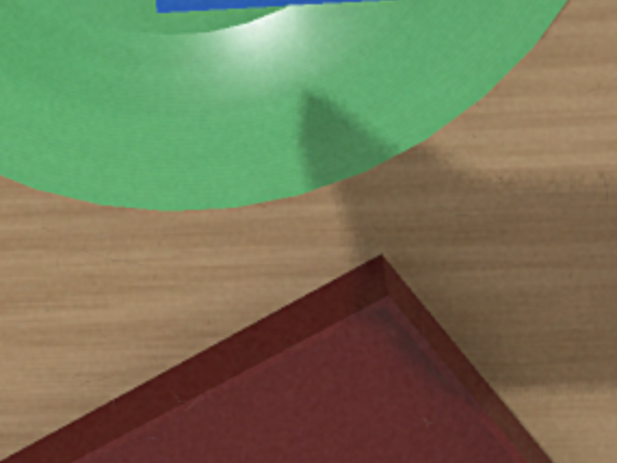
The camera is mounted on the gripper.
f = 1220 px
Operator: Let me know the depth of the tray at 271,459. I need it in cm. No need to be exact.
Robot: From where the picture was taken, the tray at 271,459 is about 36 centimetres away.
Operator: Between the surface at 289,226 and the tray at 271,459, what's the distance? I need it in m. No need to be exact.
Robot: The direct distance between the surface at 289,226 and the tray at 271,459 works out to 0.08 metres.
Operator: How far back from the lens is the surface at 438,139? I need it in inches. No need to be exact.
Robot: Relative to the camera, the surface at 438,139 sits at a depth of 12 inches.
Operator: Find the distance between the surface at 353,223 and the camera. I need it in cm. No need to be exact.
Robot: In camera coordinates, the surface at 353,223 has a depth of 31 centimetres.
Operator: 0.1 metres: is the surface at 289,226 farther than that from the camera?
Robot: yes
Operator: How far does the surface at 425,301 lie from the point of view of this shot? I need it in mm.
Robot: The camera is separated from the surface at 425,301 by 331 millimetres.
